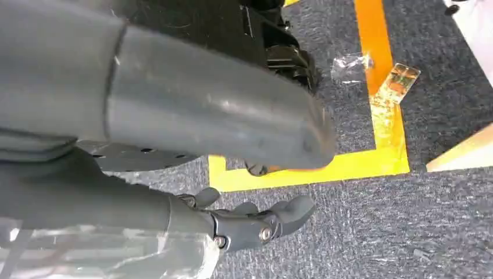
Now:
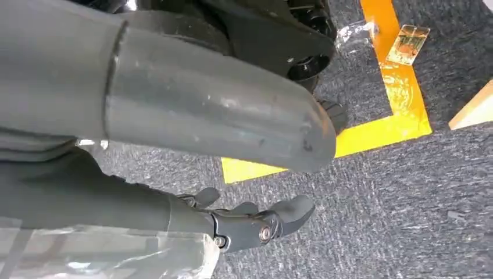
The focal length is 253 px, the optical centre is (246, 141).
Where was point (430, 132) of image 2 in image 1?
[408, 171]
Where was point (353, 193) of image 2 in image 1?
[329, 219]
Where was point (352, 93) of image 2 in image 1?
[340, 122]
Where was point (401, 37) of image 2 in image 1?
[393, 75]
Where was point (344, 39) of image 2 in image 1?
[339, 68]
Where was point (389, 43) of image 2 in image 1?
[381, 79]
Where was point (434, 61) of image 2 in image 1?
[420, 103]
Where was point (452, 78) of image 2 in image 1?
[435, 122]
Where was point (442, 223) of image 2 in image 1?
[407, 259]
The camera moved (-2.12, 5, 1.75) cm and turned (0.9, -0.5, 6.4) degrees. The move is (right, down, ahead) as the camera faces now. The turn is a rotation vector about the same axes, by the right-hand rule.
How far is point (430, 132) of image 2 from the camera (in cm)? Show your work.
Match in image 1: (408, 171)
Lens distortion: small
Corrected for the turn = (408, 171) rotated by (-0.9, 0.5, -6.4) degrees = (414, 157)
Shift in y = 157 - 132 = 25 px
Pixels from centre = 157 - 141 = 16 px
Depth = (focal length × move down - pixels from centre × move ahead) / shift = (253 × 5 - 16 × 1.75) / 25 = (1265 - 28) / 25 = 1237 / 25 = 49.5 cm
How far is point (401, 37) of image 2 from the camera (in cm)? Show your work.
Match in image 1: (393, 75)
Lens distortion: small
Corrected for the turn = (393, 75) rotated by (-0.9, 0.5, -6.4) degrees = (387, 63)
Shift in y = 63 - 37 = 26 px
Pixels from centre = 63 - 141 = -78 px
Depth = (focal length × move down - pixels from centre × move ahead) / shift = (253 × 5 - (-78) × 1.75) / 26 = (1265 - (-136.5)) / 26 = 1401.5 / 26 = 53.9 cm
